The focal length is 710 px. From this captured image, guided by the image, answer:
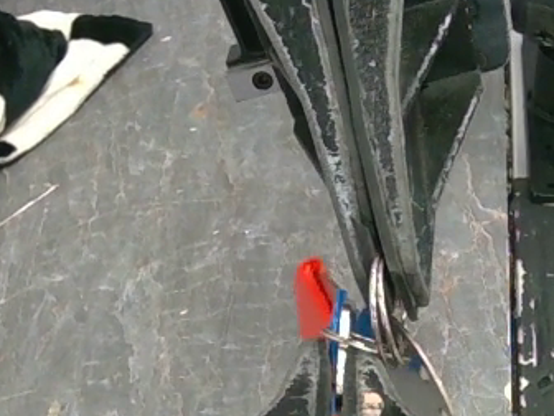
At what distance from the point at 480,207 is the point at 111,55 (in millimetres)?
390

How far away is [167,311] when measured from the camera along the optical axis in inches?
20.02

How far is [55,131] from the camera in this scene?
2.188ft

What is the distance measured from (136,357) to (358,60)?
39.1 cm

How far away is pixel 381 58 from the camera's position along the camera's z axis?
13.4 centimetres

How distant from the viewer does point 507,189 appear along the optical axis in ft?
1.73

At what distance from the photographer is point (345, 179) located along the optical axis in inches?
5.30

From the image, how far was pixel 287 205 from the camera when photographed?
1.819 ft

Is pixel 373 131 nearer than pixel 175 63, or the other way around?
pixel 373 131

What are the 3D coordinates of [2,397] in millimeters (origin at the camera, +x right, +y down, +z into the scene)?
(-183, 128, 488)

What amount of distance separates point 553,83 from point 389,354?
0.44 meters

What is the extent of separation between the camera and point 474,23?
178mm

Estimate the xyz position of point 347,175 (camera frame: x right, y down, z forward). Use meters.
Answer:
(0.013, -0.006, 0.135)

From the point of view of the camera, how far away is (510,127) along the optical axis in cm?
56.8

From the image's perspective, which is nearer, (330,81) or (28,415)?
(330,81)

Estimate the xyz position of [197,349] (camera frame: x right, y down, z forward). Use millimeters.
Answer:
(-53, 96, 483)

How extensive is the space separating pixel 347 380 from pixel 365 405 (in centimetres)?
1.3

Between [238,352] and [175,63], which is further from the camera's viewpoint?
[175,63]

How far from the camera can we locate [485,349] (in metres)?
0.44

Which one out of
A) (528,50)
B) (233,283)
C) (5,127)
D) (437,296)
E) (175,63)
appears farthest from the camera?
(175,63)

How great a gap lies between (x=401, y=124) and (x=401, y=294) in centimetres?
3.2

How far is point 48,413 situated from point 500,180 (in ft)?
1.18

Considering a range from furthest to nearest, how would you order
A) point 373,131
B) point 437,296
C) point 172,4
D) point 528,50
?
point 172,4
point 528,50
point 437,296
point 373,131
